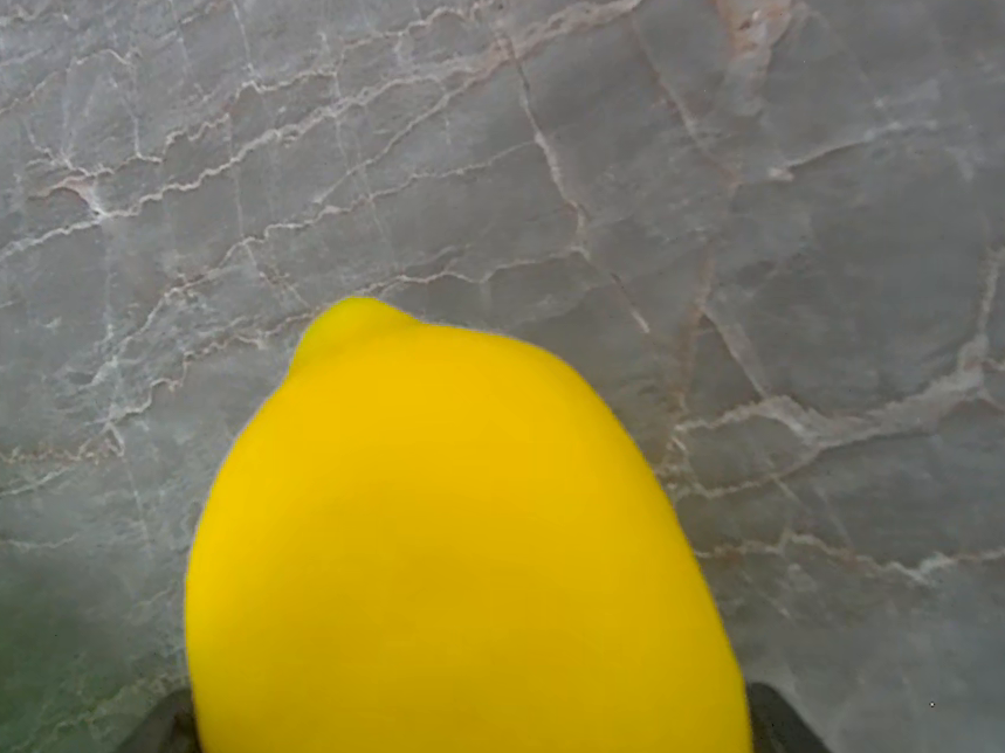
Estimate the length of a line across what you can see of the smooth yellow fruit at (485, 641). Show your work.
True size ≈ 5.5 cm
Endpoints: (186, 641), (727, 641)
Apparent size = 727 − 186 = 541 px
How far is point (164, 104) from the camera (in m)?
0.17
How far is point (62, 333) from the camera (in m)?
0.17
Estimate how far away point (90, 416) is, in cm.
16.4
